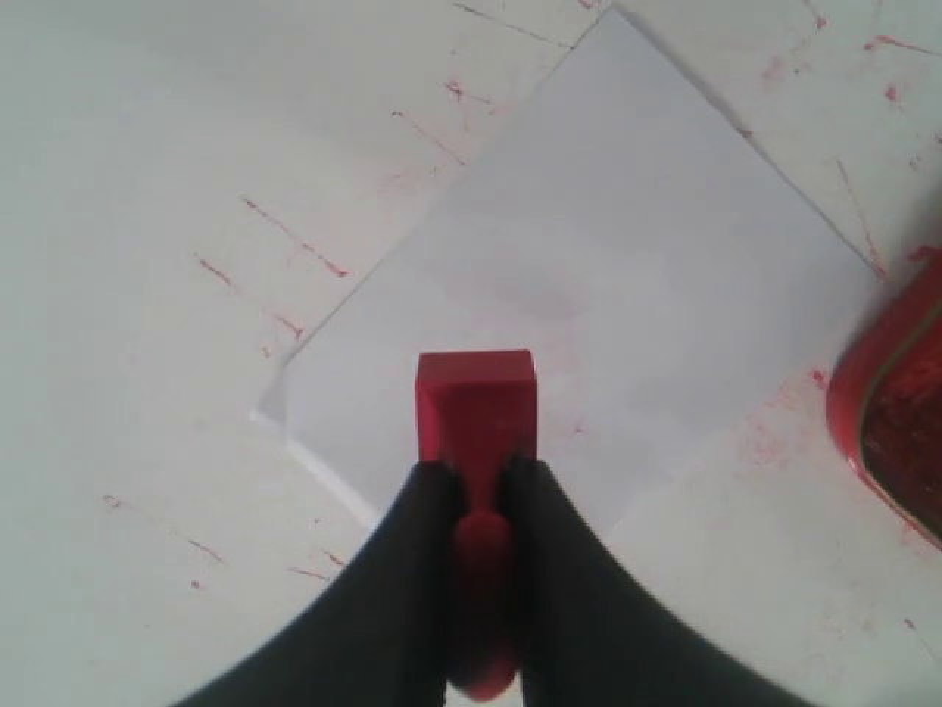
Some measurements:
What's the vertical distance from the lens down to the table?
0.213 metres
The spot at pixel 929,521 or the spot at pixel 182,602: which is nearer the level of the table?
the spot at pixel 182,602
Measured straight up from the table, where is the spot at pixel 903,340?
0.018 metres
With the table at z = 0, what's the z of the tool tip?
0.099 metres
